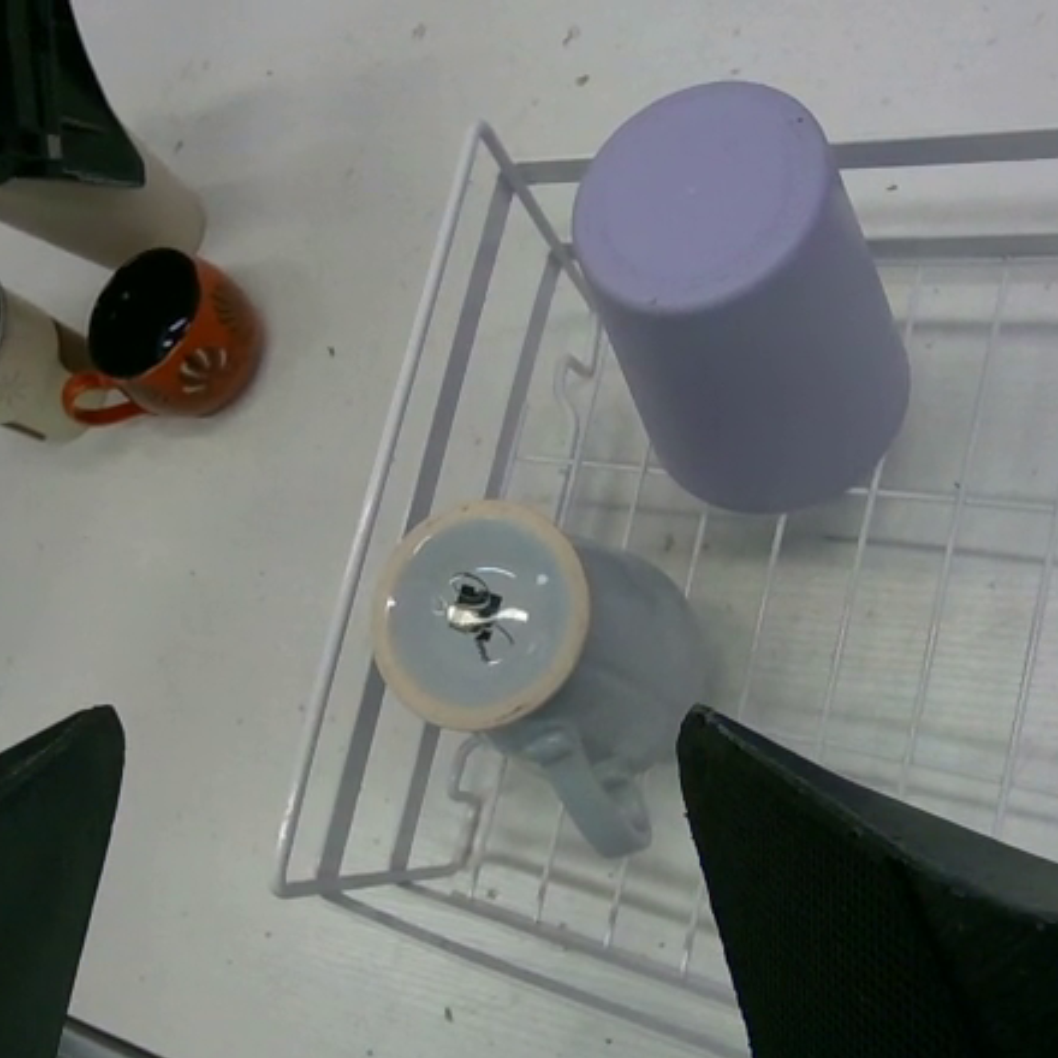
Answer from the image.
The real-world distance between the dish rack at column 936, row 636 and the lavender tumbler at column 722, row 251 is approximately 7.5 inches.
